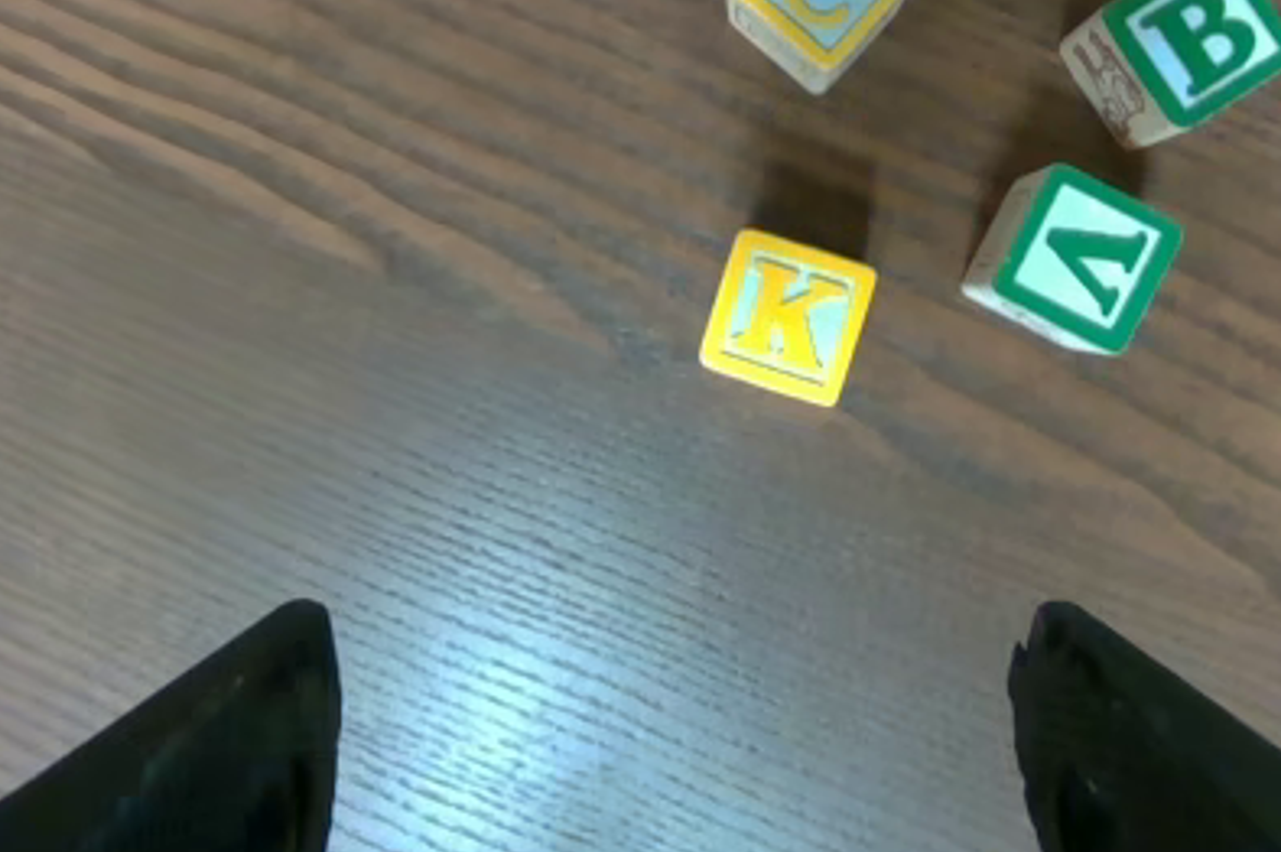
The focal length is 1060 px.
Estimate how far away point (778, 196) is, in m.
0.249
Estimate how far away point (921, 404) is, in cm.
24.6
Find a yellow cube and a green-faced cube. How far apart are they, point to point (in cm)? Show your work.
Yellow cube: at (794, 294), depth ≈ 21.8 cm
Green-faced cube: at (1185, 47), depth ≈ 21.3 cm
Gap in the image plane ≈ 9.4 cm
Depth gap = 21.8 - 21.3 = 0.5 cm
Total distance = √(gap in the image plane² + depth gap²) = √(9.4² + 0.5²) = 9.4 cm
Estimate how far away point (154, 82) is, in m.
0.260
